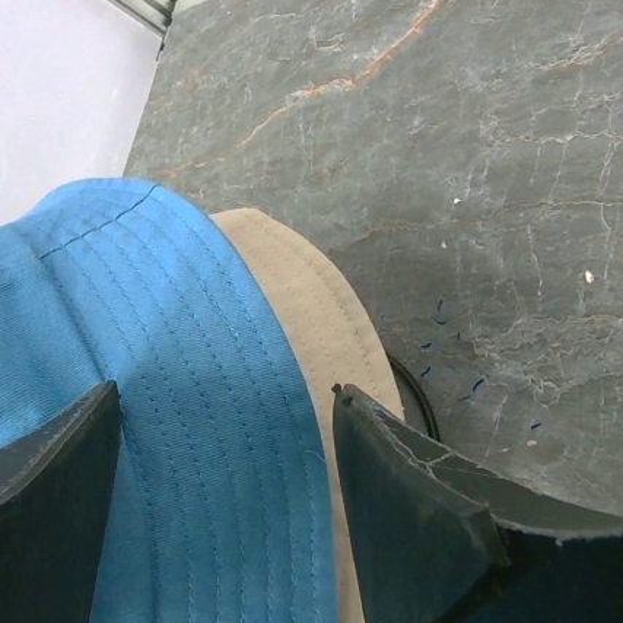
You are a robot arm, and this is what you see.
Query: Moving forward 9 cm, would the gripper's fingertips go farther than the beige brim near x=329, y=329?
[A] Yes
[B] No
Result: A
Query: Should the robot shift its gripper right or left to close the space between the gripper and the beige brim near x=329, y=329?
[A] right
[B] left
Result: A
